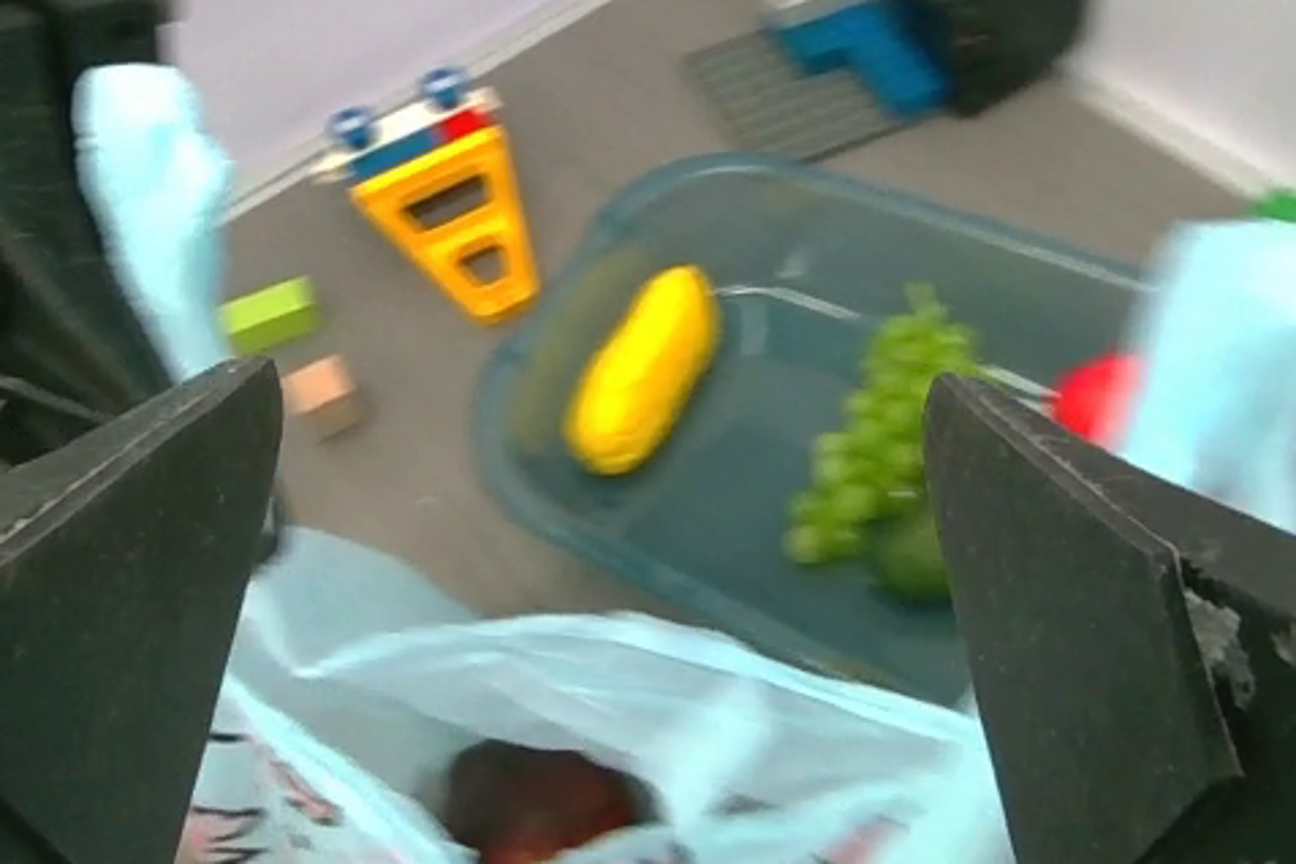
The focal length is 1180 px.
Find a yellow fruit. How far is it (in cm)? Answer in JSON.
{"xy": [634, 392], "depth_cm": 60.7}
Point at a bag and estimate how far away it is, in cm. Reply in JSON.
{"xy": [819, 775], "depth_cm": 27.1}
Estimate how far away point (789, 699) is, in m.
0.278
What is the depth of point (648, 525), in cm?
60.4
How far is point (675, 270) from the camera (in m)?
0.656
